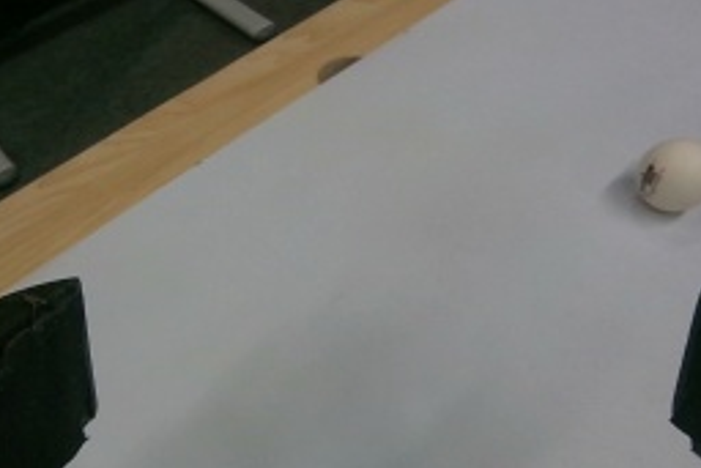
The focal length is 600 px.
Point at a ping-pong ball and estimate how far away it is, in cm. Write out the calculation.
Position in the image: (680, 162)
Edges: (679, 140), (679, 212)
Size in pixels = 212 - 140 = 72 px
True size ≈ 3.8 cm
Distance = focal length * true size / size in pixels = 600 * 3.8 / 72 = 31.7 cm
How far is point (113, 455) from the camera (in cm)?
27.7
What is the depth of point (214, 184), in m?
0.38
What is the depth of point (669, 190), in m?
0.32
